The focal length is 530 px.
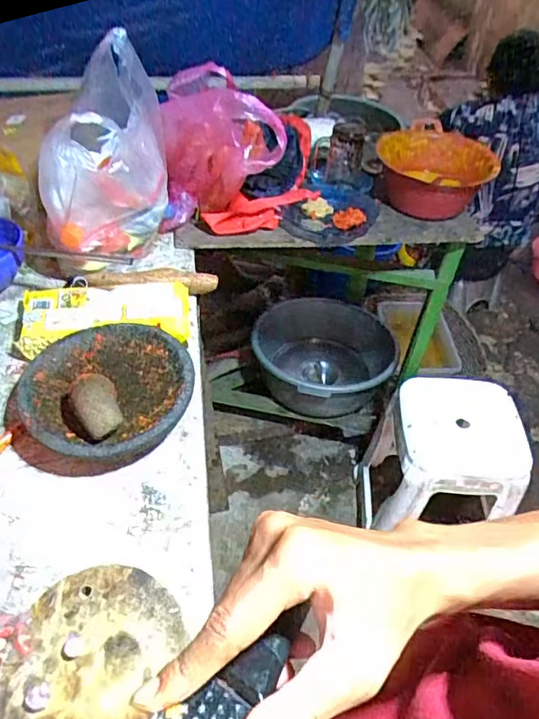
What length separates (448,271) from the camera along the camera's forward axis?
1.139 m

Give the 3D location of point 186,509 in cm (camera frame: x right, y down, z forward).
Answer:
(-9.5, 17.1, 61.0)

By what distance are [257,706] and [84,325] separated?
0.639 metres

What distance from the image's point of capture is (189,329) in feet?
2.625

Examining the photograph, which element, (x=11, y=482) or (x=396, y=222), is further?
(x=396, y=222)

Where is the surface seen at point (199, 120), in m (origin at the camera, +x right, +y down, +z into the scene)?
(-0.109, -0.374, 0.837)

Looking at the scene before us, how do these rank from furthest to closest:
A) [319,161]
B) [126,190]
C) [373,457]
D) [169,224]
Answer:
[373,457]
[319,161]
[169,224]
[126,190]

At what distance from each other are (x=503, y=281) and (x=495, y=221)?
1.231 ft

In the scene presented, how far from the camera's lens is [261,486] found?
163.7 centimetres

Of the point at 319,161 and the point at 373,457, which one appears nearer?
the point at 319,161

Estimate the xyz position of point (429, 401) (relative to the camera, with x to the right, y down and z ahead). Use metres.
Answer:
(0.380, 0.099, 1.266)

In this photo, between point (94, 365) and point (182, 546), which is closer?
point (182, 546)

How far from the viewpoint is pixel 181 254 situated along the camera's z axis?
0.948 meters

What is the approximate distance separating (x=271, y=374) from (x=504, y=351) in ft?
3.724

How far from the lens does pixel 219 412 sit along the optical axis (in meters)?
1.680

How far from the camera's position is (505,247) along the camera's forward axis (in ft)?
6.985

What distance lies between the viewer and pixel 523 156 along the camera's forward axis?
1.947m

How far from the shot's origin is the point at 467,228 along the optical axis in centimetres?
108.5

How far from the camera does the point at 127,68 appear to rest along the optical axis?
0.775 m

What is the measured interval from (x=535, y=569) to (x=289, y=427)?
4.652 feet

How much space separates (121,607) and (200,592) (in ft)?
0.253

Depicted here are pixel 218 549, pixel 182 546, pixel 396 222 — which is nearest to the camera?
pixel 182 546

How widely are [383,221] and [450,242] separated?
0.500 ft
